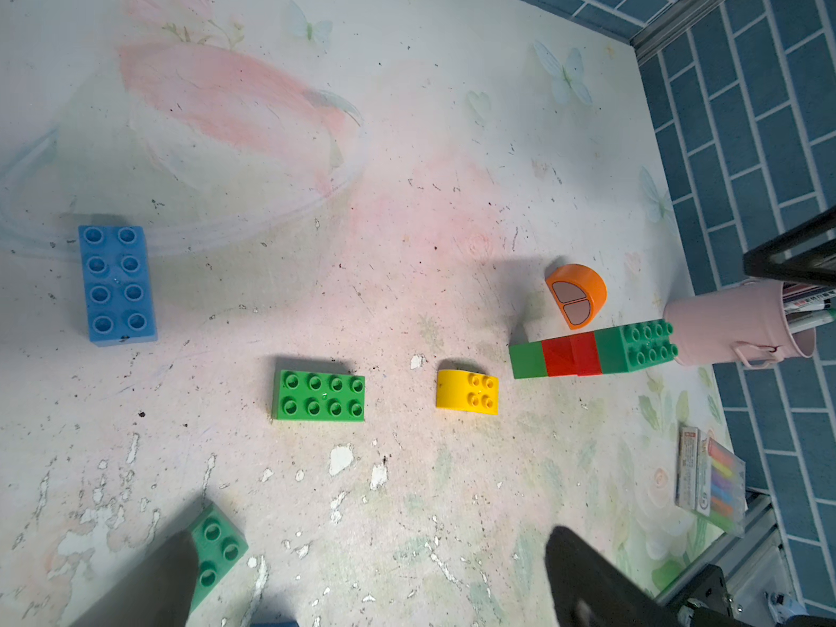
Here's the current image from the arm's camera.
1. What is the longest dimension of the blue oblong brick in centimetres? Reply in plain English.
Estimated 6.5 centimetres.
